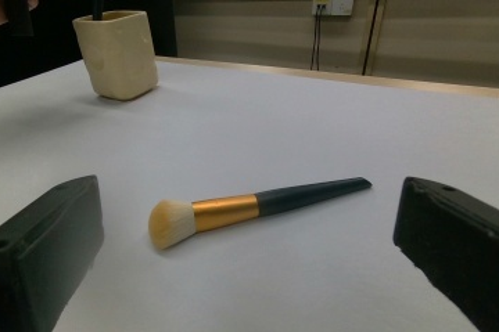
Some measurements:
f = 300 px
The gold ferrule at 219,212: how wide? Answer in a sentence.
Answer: A grasp on the gold ferrule at 219,212 requires a jaw opening of about 1.8 centimeters.
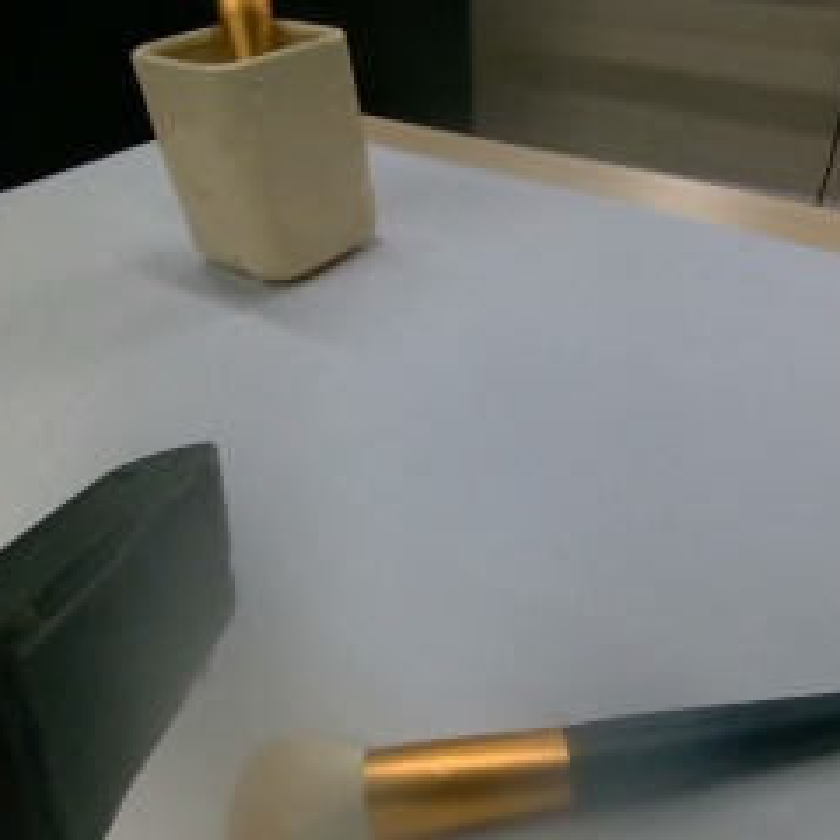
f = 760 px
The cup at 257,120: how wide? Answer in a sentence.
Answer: A grasp on the cup at 257,120 requires a jaw opening of about 9.6 centimeters.
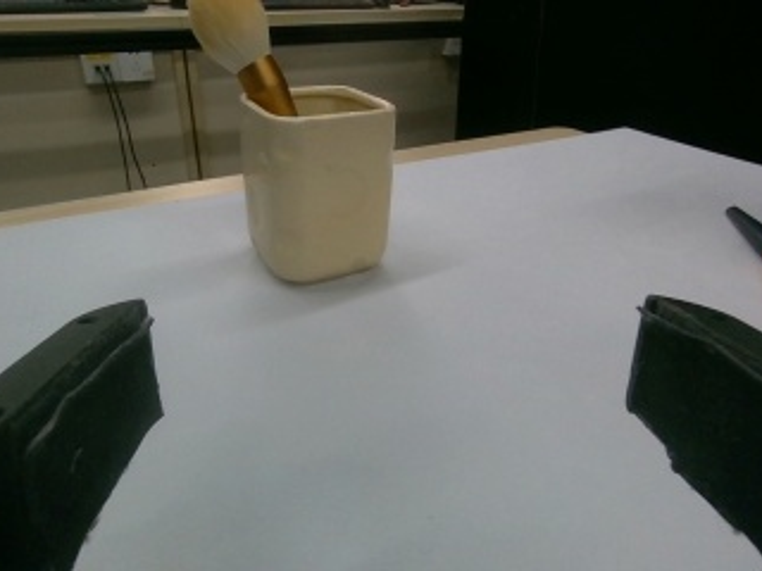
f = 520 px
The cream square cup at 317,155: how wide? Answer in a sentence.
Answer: A grasp on the cream square cup at 317,155 requires a jaw opening of about 9.3 centimeters.
